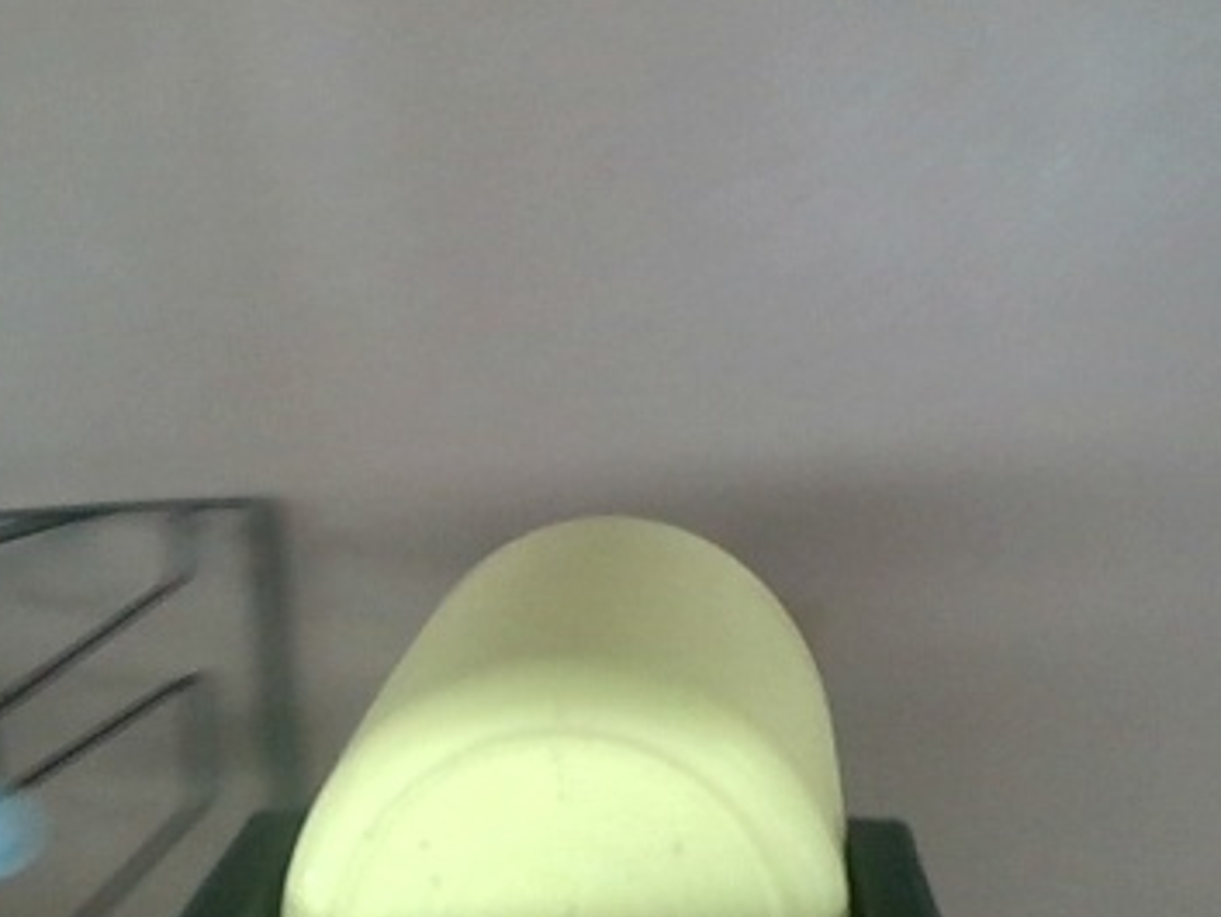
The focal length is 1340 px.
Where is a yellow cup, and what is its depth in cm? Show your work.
Pixel: (565, 897)
Edges: (292, 868), (842, 868)
Size in the image = 842 − 292 = 550 px
Real size ≈ 5.5 cm
Distance from the camera = focal length × real size ÷ size in the image = 1340 × 5.5 ÷ 550 = 13.4 cm
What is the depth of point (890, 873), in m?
0.139
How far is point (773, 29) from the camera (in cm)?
38.4
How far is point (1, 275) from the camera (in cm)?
42.2
